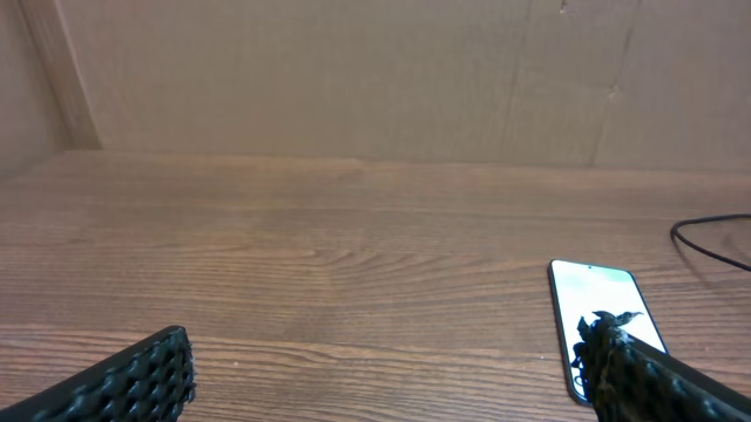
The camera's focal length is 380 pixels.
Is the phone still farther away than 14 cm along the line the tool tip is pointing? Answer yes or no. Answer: yes
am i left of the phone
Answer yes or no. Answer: yes
